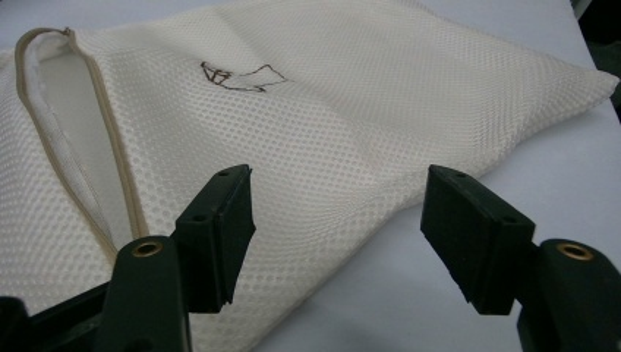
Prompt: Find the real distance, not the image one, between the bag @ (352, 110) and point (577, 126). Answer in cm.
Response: 16.5 centimetres.

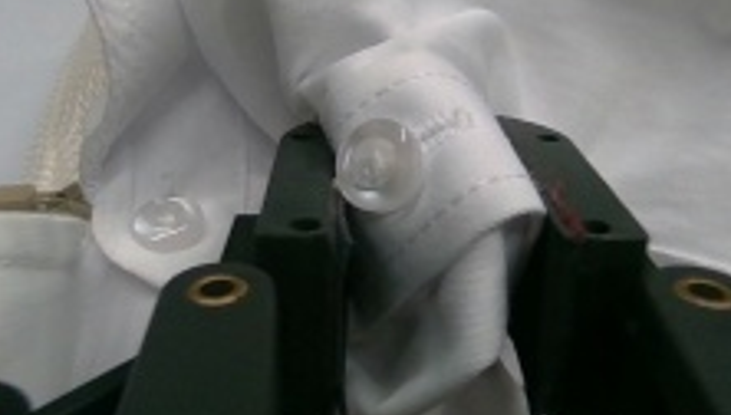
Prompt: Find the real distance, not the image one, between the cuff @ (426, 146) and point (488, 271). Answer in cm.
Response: 1.6 centimetres.

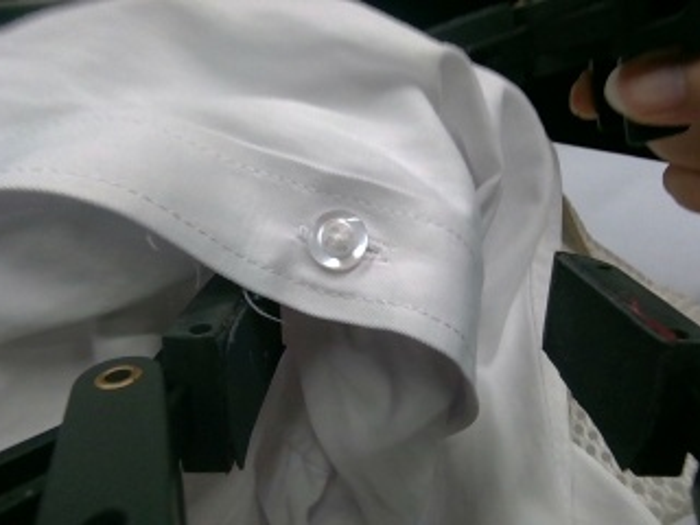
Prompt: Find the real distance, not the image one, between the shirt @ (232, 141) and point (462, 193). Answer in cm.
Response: 4.1 centimetres.

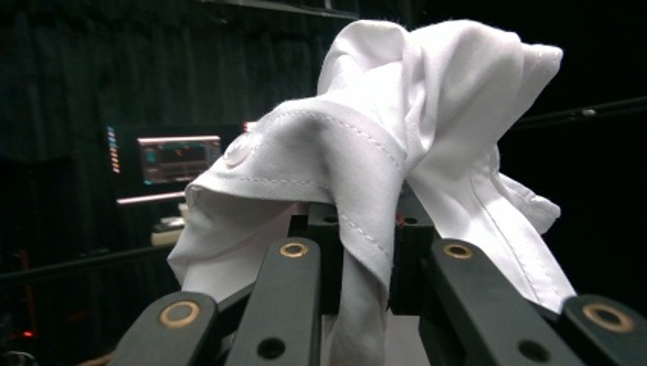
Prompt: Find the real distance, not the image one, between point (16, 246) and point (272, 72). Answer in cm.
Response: 158.9 centimetres.

